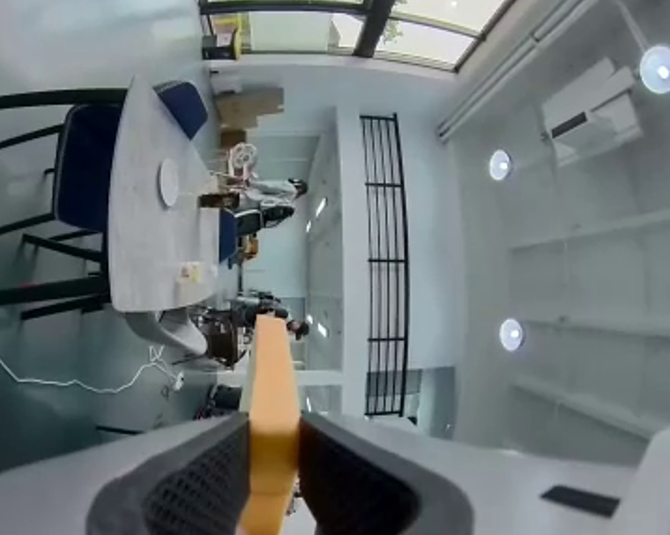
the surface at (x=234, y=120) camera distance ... 4.64 meters
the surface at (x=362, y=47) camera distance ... 3.76 meters
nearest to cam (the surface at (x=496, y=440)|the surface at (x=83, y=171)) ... the surface at (x=83, y=171)
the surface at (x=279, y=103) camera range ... 4.46 meters
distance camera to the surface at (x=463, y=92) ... 4.54 meters
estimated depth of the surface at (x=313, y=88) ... 4.31 meters
